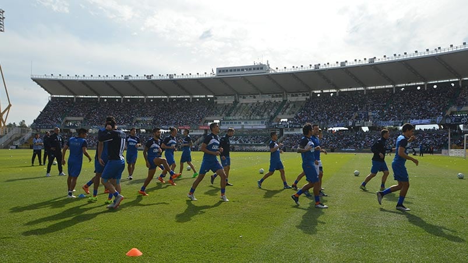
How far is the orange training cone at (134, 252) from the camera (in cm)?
453.1
